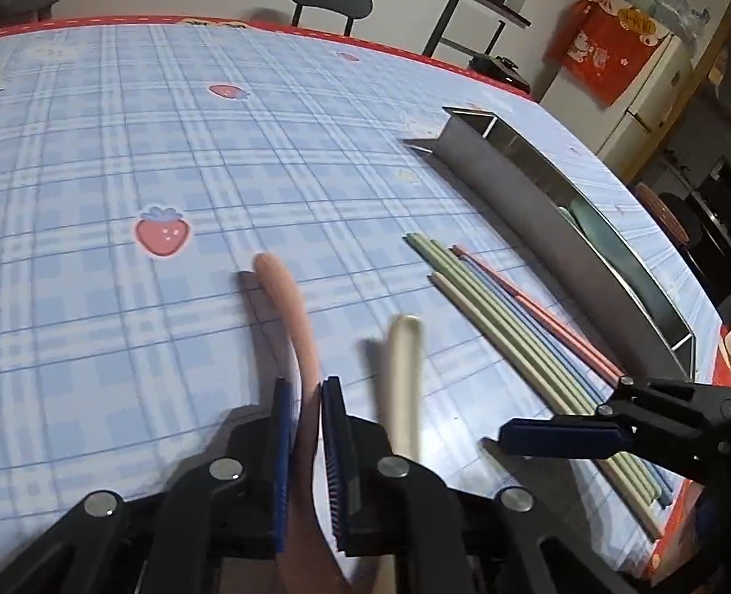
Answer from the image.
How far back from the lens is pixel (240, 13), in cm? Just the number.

93.6

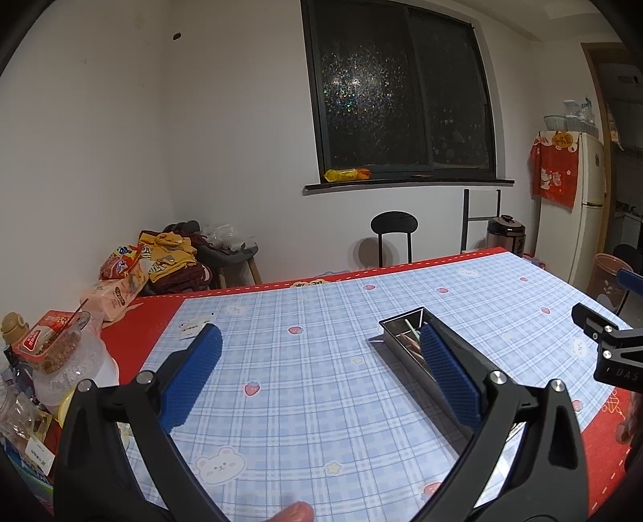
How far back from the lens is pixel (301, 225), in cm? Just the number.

135.3

